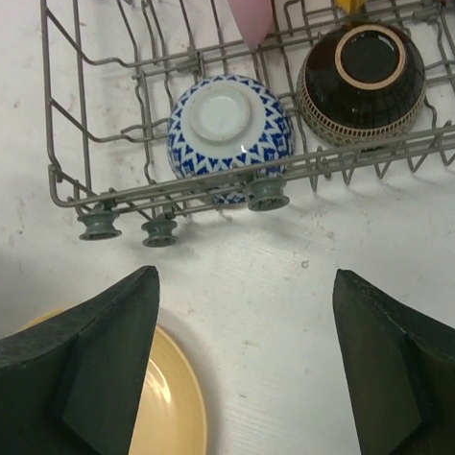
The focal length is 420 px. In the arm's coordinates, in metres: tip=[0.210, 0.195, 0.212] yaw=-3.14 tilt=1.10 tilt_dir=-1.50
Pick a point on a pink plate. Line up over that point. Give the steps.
Pink plate: pixel (257, 15)
Where the gripper would land: (280, 301)
Error right in the image ≈ -0.009 m
Error up in the image ≈ 0.209 m
Image right, in the arm's axes = (cos(yaw), sin(yaw)) = (cos(-3.14), sin(-3.14)) = (-1.000, -0.002)
Image up, in the arm's axes = (-sin(yaw), cos(yaw)) = (0.002, -1.000)
Move = error right × image right + error up × image up = -0.009 × (-1.000, -0.002) + 0.209 × (0.002, -1.000) = (0.009, -0.209) m
Target = tip + move = (0.210, 0.195) + (0.009, -0.209) = (0.219, -0.014) m
Distance to move = √(0.009² + (-0.209)²) = 0.209 m
Already lined up (within 0.02 m)? 0.209 ≥ 0.02, so no
